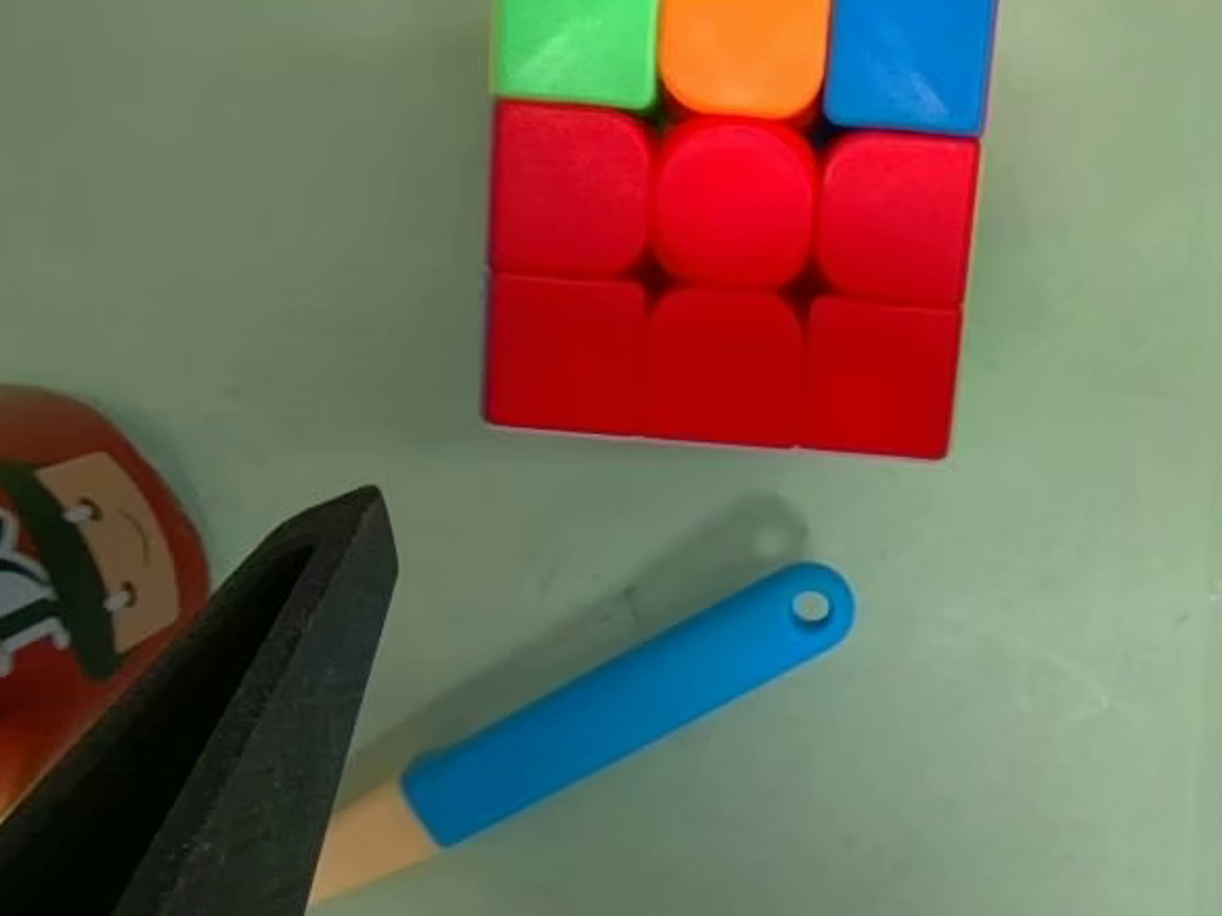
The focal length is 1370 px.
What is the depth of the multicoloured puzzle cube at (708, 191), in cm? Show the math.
Actual span ≈ 5.4 cm
Endpoints: (491, 174), (974, 212)
Span in pixels = √((974 - 491)² + (212 - 174)²) = 484 px
Depth = focal length × actual span / span in pixels = 1370 × 5.4 / 484 = 15.3 cm
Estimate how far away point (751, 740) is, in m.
0.224
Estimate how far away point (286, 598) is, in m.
0.104
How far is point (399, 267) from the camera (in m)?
0.206
